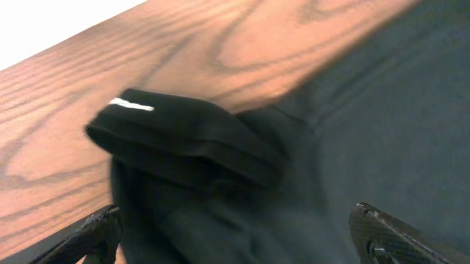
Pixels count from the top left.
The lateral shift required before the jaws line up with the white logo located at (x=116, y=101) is 10 centimetres to the left.
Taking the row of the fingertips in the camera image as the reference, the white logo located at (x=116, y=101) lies above it.
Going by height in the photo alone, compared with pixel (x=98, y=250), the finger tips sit higher.
